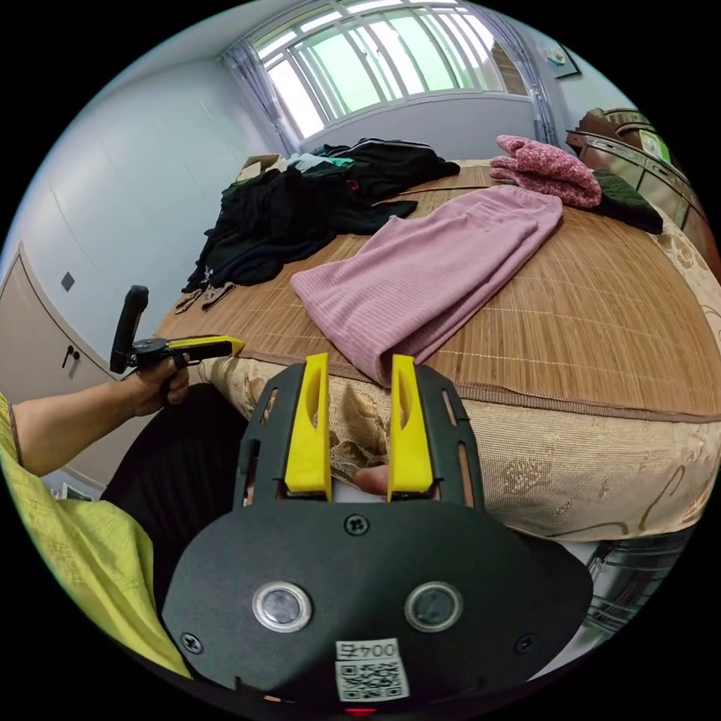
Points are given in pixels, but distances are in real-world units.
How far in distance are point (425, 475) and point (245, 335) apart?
34.6 centimetres

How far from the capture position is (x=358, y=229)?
0.415m

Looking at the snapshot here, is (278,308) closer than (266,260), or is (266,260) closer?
(278,308)

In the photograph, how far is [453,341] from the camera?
17.9 cm

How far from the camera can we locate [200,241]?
113.5cm

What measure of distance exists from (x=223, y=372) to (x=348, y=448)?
24.5cm

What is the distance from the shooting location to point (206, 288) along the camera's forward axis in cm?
67.1

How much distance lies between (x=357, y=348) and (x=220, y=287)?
2.205 feet

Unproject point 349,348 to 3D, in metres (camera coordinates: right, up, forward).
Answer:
(-0.012, 0.014, 0.190)

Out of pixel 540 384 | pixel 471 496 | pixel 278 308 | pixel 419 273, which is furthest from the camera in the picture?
pixel 278 308

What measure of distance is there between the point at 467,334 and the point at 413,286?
0.082m

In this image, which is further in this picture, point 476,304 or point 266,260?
point 266,260

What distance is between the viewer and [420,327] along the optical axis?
0.180m

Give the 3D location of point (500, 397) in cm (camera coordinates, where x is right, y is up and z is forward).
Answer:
(10.2, -2.5, 13.4)

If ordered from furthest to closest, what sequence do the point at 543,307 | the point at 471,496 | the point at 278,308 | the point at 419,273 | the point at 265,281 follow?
the point at 265,281 > the point at 278,308 > the point at 419,273 > the point at 543,307 > the point at 471,496

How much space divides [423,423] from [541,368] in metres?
0.132

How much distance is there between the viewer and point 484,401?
0.457 ft

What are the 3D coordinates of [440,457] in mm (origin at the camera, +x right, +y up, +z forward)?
(27, -33, 66)

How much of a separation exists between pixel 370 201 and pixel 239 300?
0.492 m

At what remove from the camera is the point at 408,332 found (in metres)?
0.167

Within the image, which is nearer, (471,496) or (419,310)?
(471,496)

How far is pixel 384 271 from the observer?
0.838 ft

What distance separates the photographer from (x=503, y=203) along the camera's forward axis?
293 millimetres
